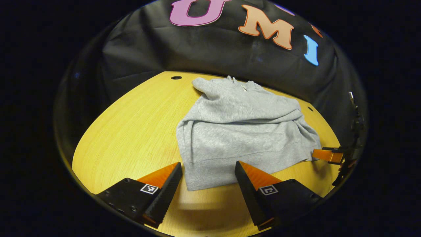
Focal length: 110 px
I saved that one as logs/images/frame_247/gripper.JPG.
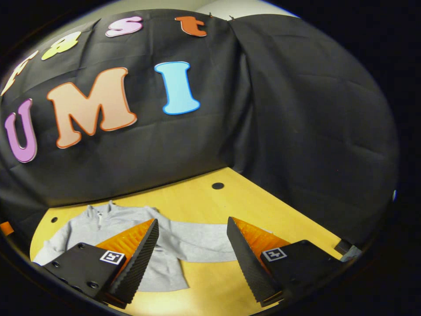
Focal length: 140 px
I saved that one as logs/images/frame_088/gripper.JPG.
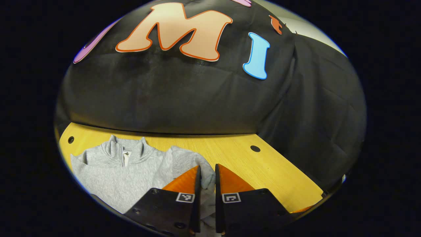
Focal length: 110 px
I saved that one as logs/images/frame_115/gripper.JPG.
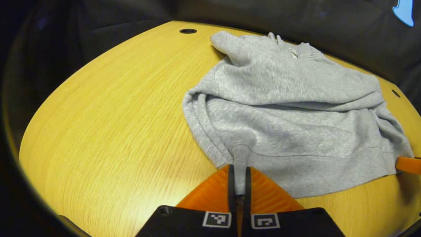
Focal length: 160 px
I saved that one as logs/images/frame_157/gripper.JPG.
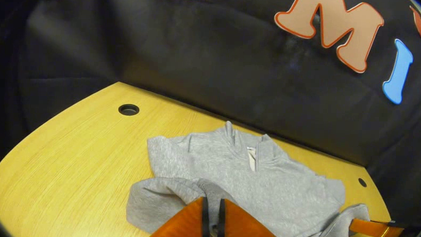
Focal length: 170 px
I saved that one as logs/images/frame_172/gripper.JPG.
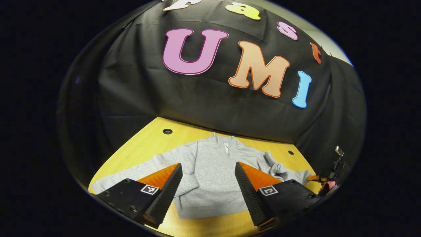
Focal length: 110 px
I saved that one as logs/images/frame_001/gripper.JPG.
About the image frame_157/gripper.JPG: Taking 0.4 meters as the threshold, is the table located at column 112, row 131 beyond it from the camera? nope
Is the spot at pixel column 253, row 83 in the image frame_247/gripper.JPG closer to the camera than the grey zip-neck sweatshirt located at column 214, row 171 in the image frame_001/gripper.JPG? nope
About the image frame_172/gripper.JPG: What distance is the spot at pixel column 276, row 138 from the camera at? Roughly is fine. 0.48 meters
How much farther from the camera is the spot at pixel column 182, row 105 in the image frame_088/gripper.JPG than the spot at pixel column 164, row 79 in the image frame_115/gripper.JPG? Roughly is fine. 0.35 meters
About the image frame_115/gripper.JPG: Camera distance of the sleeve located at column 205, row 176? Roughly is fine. 0.11 meters
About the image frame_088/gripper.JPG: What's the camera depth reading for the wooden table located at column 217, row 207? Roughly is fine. 0.46 meters
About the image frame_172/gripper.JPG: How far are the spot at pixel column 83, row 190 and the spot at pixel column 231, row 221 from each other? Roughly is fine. 0.23 meters
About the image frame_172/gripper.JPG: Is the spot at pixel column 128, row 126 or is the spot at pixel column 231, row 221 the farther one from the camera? the spot at pixel column 128, row 126
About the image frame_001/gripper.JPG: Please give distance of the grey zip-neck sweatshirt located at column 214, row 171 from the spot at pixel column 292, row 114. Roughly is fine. 0.60 meters
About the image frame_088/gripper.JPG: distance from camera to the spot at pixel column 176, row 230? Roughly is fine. 0.36 meters
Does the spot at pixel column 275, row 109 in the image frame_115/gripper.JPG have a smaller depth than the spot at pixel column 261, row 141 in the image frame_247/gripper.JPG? nope
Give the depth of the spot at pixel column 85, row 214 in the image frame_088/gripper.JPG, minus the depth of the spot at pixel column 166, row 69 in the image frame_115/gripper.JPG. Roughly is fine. 0.10 meters
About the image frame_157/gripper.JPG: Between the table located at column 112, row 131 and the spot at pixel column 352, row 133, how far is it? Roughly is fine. 0.32 meters
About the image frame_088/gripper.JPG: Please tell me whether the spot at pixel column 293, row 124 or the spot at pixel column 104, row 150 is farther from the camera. the spot at pixel column 293, row 124
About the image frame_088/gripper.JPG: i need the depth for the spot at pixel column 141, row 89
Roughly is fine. 0.48 meters
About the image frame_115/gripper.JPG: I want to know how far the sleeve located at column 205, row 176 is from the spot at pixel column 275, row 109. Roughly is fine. 0.58 meters
